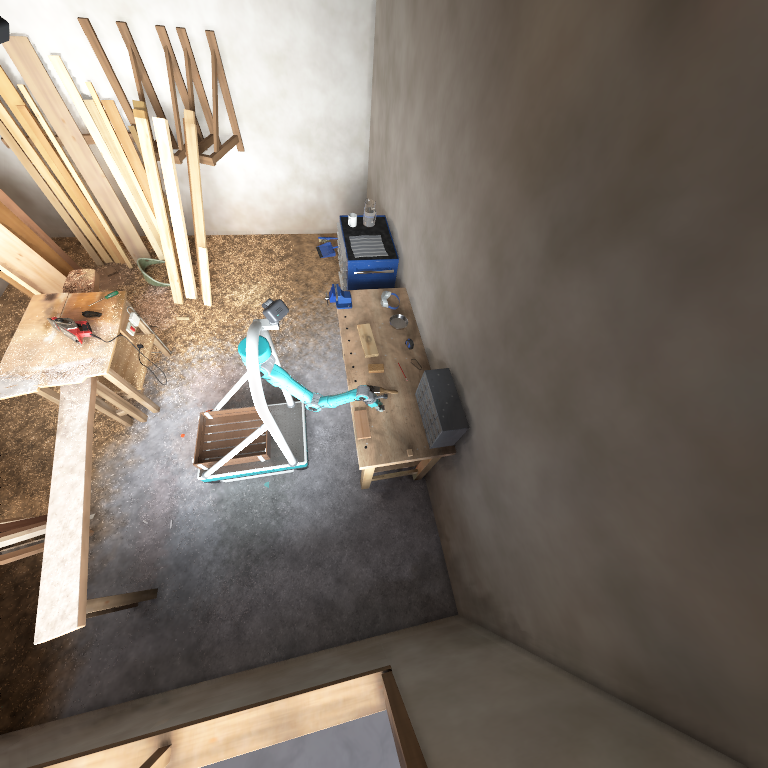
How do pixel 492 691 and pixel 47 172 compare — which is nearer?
pixel 492 691

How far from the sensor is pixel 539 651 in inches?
48.63

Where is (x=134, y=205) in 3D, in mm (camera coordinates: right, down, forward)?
(-2747, -1966, 3240)

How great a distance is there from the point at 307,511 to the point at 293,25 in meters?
4.201

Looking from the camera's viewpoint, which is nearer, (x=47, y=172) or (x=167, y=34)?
(x=167, y=34)

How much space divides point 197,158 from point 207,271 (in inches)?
39.48

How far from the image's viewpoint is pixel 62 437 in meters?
1.826

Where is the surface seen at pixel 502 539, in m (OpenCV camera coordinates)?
(0.577, 0.758, 1.433)

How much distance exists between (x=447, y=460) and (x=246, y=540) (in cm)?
165.4

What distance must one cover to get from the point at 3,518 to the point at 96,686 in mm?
1409

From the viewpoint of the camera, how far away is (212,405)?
9.121 ft

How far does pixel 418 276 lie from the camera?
2233 millimetres

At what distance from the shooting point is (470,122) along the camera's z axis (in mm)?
1322

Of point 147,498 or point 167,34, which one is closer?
point 147,498

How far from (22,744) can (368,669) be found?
1.757 meters

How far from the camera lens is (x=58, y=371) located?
1.973 metres

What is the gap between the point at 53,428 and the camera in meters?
2.530

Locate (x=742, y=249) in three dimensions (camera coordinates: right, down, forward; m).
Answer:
(0.635, -0.238, 0.521)

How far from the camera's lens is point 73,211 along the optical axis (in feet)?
10.231

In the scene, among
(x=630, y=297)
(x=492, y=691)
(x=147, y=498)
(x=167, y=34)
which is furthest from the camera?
(x=167, y=34)

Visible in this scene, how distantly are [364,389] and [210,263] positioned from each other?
330.9cm

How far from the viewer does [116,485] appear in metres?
2.358

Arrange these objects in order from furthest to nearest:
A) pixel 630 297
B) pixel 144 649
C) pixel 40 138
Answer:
pixel 40 138, pixel 144 649, pixel 630 297
